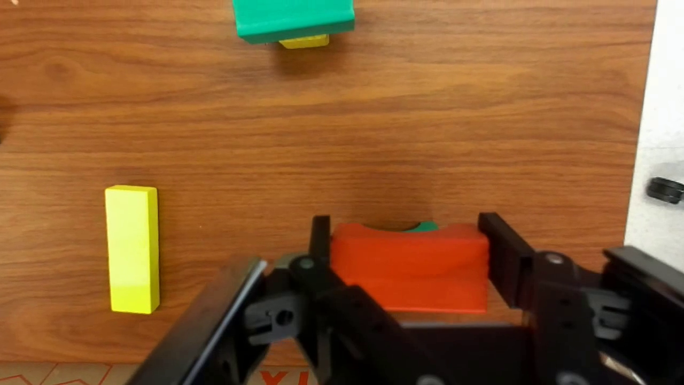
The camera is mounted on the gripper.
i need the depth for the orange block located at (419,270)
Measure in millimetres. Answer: Estimated at 155 mm.
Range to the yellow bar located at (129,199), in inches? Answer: The depth is 10.5 in.
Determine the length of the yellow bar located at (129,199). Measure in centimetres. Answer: I'd guess 9.4 cm.
